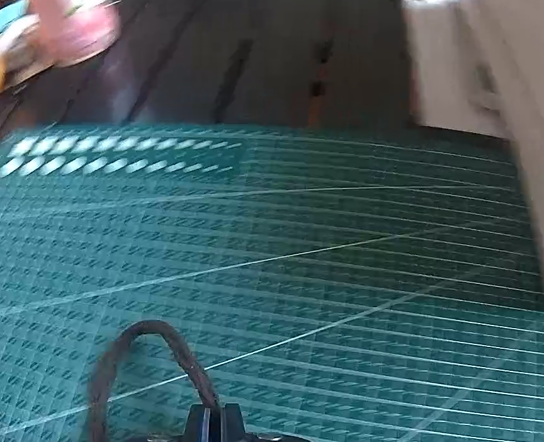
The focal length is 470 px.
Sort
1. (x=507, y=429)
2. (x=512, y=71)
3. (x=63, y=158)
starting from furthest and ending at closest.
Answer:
(x=63, y=158) > (x=512, y=71) > (x=507, y=429)

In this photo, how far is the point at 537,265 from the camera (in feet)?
0.717

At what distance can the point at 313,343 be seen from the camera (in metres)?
0.208

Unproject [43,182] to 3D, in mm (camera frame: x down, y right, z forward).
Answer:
(-31, -155, 295)

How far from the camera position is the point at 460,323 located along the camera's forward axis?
20.6cm

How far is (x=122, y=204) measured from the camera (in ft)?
0.892

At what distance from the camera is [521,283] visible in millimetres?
214

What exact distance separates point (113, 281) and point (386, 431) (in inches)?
6.24

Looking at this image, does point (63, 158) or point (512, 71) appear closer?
point (512, 71)

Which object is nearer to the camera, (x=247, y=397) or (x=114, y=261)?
(x=247, y=397)

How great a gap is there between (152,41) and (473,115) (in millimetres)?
271

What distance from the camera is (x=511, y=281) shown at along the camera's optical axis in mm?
215

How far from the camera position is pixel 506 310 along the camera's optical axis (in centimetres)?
20.7

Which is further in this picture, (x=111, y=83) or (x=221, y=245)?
(x=111, y=83)

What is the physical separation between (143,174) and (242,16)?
201mm

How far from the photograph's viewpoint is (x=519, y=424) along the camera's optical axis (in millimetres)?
174

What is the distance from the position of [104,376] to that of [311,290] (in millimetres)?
109

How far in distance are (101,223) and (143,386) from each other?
0.107m

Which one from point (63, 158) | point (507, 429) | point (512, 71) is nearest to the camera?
point (507, 429)

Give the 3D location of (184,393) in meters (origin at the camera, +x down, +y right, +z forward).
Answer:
(0.078, -0.039, 0.200)

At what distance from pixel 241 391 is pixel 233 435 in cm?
10.6

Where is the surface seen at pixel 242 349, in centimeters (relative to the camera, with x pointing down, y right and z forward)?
(5.9, -1.3, 21.0)

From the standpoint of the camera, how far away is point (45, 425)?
194 millimetres
